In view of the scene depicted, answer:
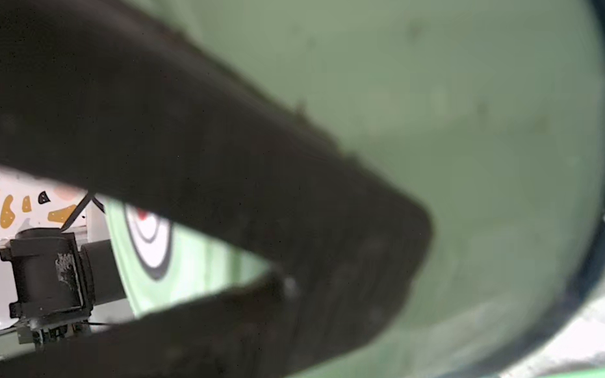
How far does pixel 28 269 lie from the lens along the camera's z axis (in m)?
0.358

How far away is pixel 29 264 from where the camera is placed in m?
0.360

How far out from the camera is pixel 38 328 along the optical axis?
35.6cm

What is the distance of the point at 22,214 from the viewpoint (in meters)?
0.679
